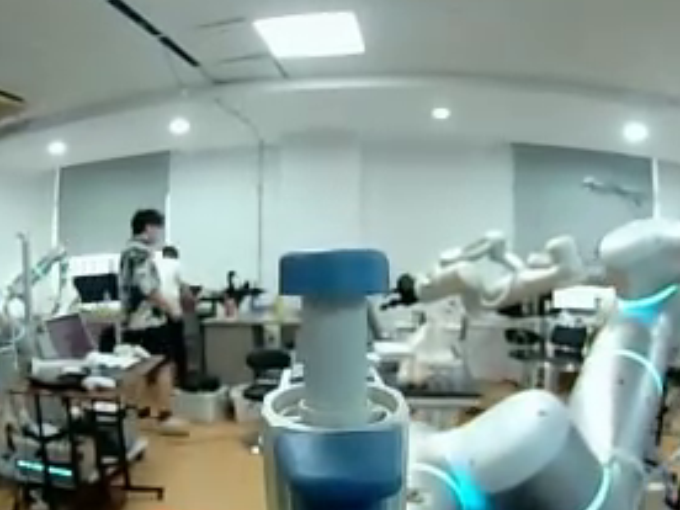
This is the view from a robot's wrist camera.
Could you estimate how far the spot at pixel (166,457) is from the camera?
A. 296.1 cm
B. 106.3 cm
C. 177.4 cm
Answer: A
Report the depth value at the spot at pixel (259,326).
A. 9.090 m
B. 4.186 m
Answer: B
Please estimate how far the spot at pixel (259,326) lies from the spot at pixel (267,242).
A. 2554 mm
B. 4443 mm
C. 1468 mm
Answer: C
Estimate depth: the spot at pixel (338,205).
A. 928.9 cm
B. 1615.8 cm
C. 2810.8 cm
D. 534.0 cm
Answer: D
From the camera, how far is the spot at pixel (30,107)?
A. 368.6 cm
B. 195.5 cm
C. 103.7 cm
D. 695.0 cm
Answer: A
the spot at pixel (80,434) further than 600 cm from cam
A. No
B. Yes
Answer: A
